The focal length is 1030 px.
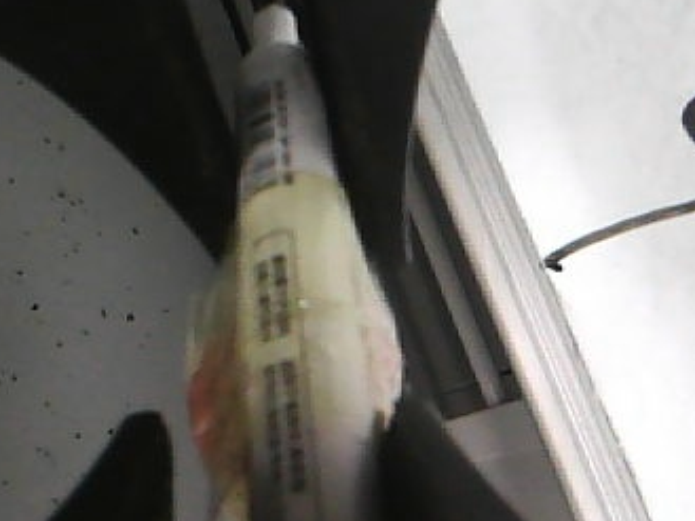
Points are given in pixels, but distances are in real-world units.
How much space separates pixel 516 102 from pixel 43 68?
0.22 meters

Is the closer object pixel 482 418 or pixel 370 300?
pixel 370 300

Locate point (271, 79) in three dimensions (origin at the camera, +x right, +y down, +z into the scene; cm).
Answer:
(-1.0, -2.5, 13.8)

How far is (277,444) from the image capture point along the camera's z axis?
0.10 metres

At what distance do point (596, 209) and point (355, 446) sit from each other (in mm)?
217

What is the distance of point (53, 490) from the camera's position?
3.459 feet

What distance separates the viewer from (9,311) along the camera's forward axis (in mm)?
1101

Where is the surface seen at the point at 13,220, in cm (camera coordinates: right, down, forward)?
(-37.3, -4.5, 113.6)

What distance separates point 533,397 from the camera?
1.019ft

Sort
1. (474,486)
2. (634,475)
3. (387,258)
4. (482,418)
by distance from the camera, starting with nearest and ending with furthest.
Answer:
(474,486) < (387,258) < (634,475) < (482,418)

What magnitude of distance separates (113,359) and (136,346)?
0.03 metres

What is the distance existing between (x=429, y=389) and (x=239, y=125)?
1.198ft

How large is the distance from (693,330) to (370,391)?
205 mm

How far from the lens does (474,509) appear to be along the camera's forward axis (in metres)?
0.09

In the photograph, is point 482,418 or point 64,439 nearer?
point 482,418

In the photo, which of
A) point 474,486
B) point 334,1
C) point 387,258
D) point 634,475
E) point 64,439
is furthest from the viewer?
point 64,439

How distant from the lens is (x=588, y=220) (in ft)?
1.00

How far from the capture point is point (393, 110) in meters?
0.13

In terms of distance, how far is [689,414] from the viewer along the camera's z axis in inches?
11.56

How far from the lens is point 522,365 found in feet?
1.02

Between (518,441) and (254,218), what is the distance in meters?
0.31

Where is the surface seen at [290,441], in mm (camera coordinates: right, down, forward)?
(-6, 17, 100)
